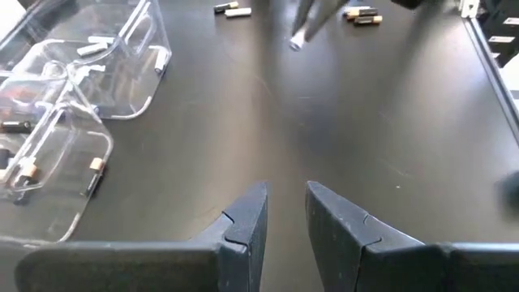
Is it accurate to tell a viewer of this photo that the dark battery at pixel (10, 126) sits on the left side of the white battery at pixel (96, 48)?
Yes.
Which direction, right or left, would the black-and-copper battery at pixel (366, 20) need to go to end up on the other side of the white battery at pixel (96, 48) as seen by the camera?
Left.
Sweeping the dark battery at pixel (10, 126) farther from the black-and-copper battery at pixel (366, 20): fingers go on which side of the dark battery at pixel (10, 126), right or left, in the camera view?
Right.
